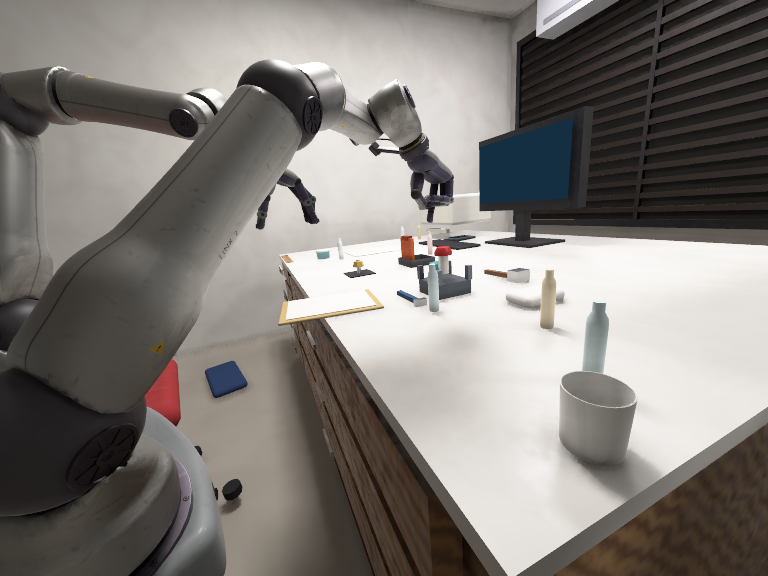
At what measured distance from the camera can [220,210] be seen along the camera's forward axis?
0.281 metres

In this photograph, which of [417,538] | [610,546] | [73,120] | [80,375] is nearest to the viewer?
[80,375]

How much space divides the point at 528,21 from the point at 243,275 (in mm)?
3897

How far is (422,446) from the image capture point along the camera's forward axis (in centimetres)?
37.2

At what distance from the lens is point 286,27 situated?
255.9cm

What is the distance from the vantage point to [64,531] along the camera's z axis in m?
0.223

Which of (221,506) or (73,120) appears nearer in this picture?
(73,120)

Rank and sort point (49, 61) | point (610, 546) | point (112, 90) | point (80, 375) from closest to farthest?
point (80, 375)
point (610, 546)
point (112, 90)
point (49, 61)

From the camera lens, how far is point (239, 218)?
30.2 centimetres

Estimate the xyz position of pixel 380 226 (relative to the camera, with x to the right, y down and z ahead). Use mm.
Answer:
(-37, -657, 3245)

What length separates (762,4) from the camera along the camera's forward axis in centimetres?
175.4

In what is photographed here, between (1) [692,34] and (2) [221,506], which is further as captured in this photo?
(1) [692,34]

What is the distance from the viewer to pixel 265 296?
2.937 metres

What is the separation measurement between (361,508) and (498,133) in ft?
12.840

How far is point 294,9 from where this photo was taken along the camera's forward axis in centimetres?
255.5

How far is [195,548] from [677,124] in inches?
129.90

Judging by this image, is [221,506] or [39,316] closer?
[39,316]

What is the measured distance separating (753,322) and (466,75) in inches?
140.23

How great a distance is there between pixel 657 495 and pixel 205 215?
520 mm

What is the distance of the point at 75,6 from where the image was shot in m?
2.071

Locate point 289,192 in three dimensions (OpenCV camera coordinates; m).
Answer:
(-0.881, -0.890, 2.830)

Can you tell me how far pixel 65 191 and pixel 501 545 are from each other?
3286 millimetres

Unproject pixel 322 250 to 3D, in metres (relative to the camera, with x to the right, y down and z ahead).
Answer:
(-0.395, -0.241, 1.952)
